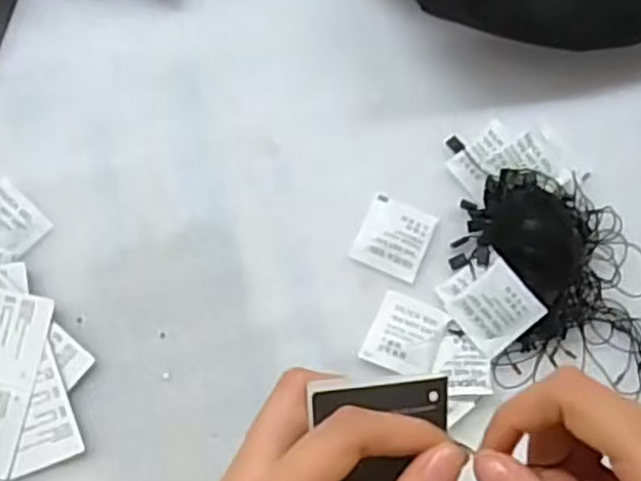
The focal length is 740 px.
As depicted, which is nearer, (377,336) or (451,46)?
(377,336)

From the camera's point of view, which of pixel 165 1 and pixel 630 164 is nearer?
pixel 630 164

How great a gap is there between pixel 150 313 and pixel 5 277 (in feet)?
0.271

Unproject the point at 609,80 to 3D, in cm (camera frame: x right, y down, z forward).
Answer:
(17.9, -9.8, 45.2)

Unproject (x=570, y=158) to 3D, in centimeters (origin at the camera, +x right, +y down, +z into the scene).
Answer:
(14.9, -4.9, 43.5)

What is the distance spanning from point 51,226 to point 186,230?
0.077m

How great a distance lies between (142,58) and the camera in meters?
0.473

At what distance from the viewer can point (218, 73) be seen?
46.6 cm

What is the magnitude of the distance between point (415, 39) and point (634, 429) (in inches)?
11.99

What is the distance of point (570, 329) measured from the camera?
1.341 ft

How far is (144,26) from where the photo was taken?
0.477 metres

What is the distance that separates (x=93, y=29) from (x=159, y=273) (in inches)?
6.23

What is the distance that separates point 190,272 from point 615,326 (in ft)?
0.808

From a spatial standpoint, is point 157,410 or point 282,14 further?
point 282,14

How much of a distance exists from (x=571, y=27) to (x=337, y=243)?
0.178 m

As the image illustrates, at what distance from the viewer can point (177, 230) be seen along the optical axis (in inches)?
17.53

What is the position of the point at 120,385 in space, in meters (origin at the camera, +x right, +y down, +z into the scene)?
(-0.110, 0.081, 0.422)

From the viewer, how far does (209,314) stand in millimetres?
431

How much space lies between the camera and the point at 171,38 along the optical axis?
1.556ft

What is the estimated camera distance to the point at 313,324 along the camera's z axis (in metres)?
0.424

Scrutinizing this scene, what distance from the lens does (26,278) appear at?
0.437m
